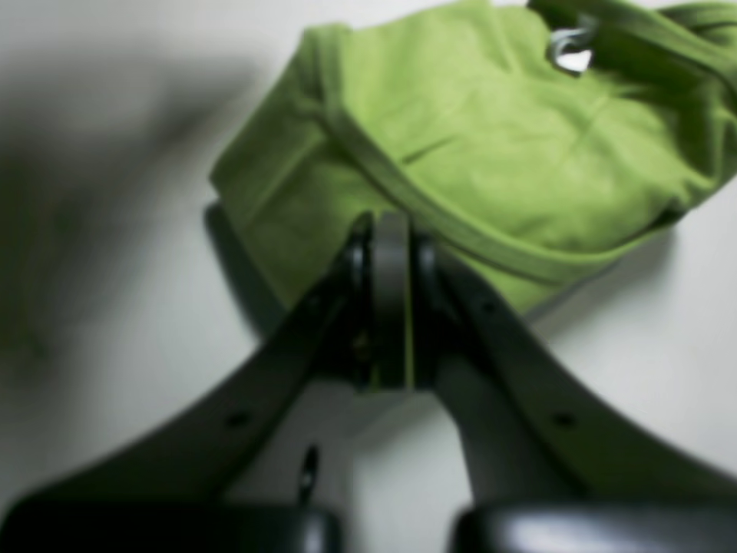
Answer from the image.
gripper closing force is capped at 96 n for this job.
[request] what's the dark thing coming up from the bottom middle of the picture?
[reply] the gripper
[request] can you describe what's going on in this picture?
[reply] a piece of green fabric, maybe a garment, lies loosely folded on a pale surface, with a small whitish tag showing near the top. a dark gripper reaches in from the bottom of the view, in front of the cloth. there's a blurry shadowy area on the left side.
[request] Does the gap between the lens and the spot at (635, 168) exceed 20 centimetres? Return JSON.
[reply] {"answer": false}
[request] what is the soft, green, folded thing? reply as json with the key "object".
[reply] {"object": "piece of fabric"}
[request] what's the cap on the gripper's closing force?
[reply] the closing force is capped at 96 n.
